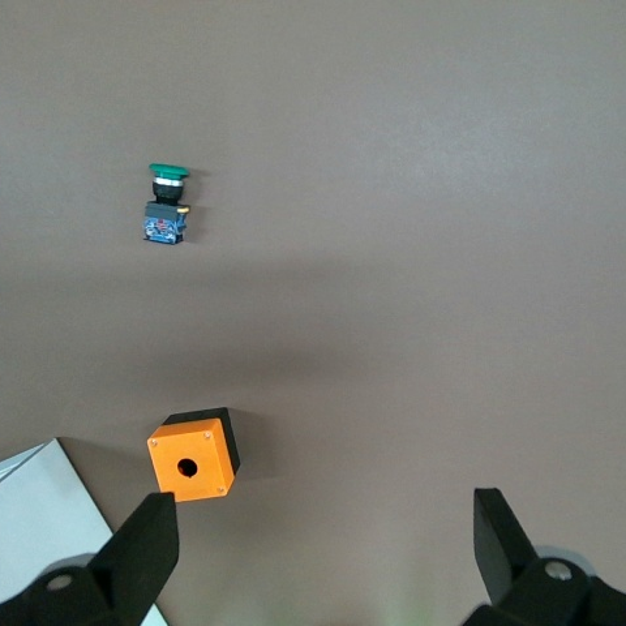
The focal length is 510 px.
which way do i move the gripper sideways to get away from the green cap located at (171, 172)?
right
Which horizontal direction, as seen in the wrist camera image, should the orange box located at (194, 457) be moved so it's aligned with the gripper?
right
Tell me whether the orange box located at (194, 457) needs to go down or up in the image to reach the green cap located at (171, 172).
up
